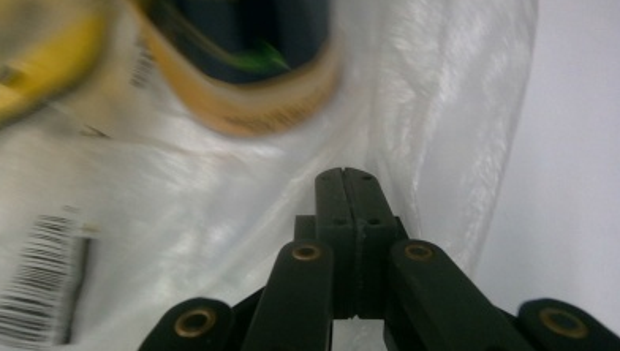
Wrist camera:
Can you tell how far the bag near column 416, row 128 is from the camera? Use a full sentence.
The bag near column 416, row 128 is at a depth of 153 millimetres.
